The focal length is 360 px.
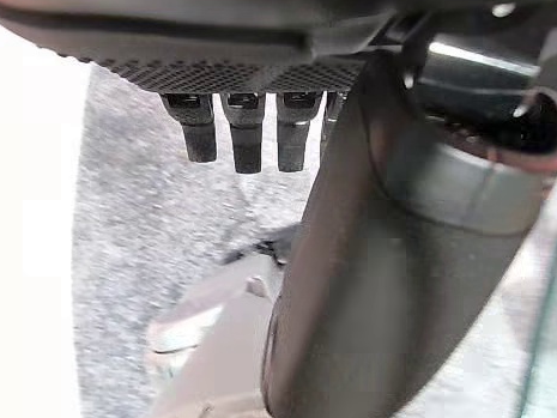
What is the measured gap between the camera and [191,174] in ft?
2.012

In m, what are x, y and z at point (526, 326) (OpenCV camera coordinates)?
(0.380, 0.180, 0.574)

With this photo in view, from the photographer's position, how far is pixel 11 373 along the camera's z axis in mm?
597

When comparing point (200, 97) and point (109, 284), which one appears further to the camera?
point (109, 284)

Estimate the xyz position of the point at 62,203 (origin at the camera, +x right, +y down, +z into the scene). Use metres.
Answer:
(-0.372, -0.010, 0.617)

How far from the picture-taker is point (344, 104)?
2.52 inches

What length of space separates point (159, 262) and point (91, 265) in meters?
0.115

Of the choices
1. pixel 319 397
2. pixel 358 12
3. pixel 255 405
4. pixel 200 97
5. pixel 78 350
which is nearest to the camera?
pixel 358 12

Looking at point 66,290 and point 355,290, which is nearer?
point 355,290

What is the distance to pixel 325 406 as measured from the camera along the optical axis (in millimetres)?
85

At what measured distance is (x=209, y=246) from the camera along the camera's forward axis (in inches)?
23.52

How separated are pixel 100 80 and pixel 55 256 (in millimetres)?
319

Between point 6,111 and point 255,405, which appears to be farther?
point 6,111

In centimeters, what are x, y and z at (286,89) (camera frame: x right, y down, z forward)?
(0.2, -3.3, 9.9)

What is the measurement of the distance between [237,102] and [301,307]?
0.087 meters

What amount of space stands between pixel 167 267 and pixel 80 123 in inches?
11.86

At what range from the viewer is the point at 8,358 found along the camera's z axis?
59.9 centimetres

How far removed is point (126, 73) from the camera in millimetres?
81

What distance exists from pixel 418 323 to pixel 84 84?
2.394 ft

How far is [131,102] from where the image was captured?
2.078 feet

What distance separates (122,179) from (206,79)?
584 millimetres

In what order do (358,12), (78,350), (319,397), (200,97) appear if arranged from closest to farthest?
1. (358,12)
2. (319,397)
3. (200,97)
4. (78,350)

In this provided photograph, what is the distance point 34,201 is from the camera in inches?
24.40
